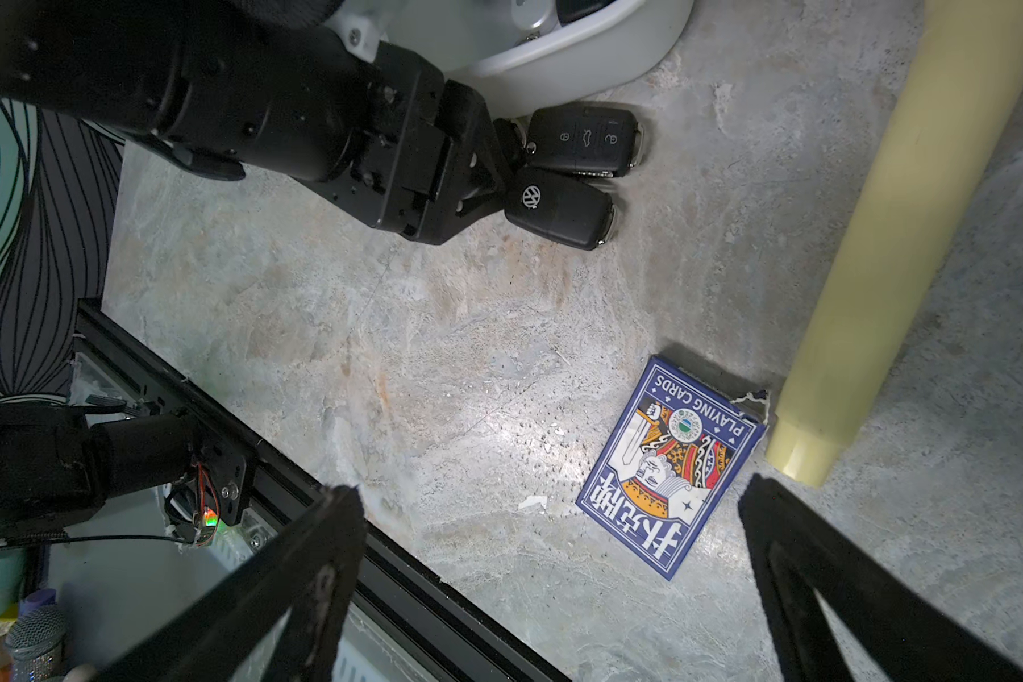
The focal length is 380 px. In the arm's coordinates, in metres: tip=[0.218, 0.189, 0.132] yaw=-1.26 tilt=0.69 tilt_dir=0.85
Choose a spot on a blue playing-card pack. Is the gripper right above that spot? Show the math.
Blue playing-card pack: pixel (683, 439)
Where the gripper would land: (637, 469)
Gap right in the picture ≈ 0.023 m
Gap up in the picture ≈ 0.016 m
Picture right, in the arm's axes = (cos(yaw), sin(yaw)) = (cos(-1.26), sin(-1.26)) = (0.306, -0.952)
Picture up, in the arm's axes = (-sin(yaw), cos(yaw)) = (0.952, 0.306)
Move = gap right × picture right + gap up × picture up = 0.023 × (0.306, -0.952) + 0.016 × (0.952, 0.306) = (0.022, -0.017) m
New position = tip + move = (0.218, 0.189) + (0.022, -0.017) = (0.240, 0.172) m
Length of the move = √(0.022² + (-0.017)²) = 0.028 m
Lined up (within 0.02 m)? 0.028 ≥ 0.02, so no
